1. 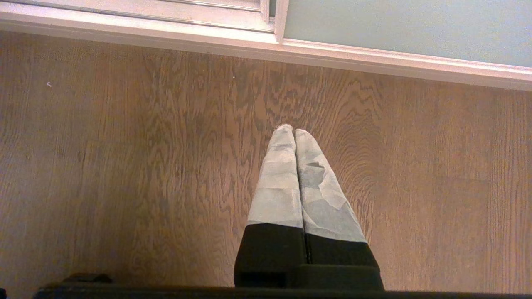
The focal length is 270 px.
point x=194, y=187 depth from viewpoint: 0.613 meters
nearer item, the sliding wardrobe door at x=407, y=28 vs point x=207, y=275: The sliding wardrobe door at x=407, y=28
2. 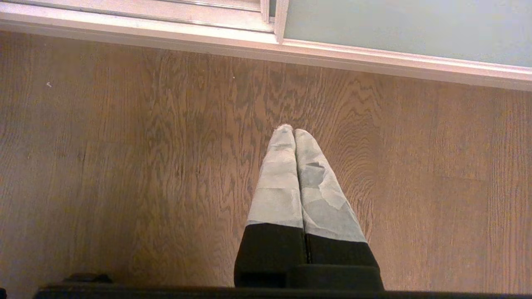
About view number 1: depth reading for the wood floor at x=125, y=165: 0.607 meters
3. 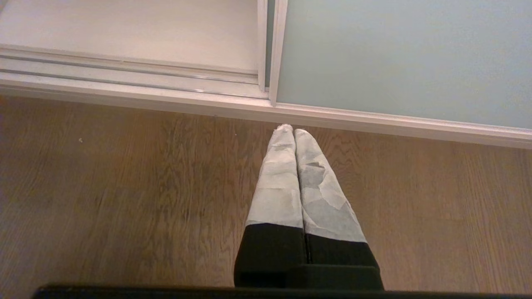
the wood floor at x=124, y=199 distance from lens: 0.682 meters
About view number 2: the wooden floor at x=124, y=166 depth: 0.607 meters
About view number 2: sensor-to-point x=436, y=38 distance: 0.460 meters
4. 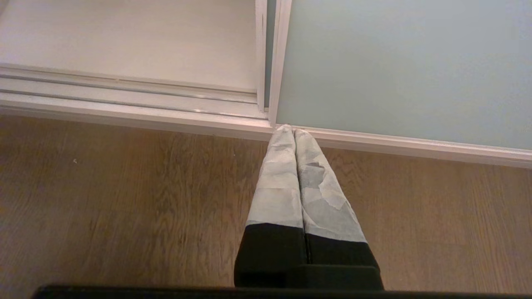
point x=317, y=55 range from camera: 0.405 meters
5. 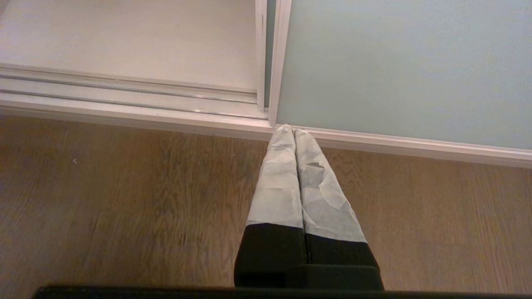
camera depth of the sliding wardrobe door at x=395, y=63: 0.405 meters
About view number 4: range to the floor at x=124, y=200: 0.680 meters
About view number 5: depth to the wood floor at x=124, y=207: 0.674 meters
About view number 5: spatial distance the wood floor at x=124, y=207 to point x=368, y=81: 0.634 meters
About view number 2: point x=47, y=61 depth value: 0.606 meters
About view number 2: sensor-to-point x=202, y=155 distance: 0.615 meters
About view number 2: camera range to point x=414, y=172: 0.638 meters
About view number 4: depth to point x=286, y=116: 0.613 meters
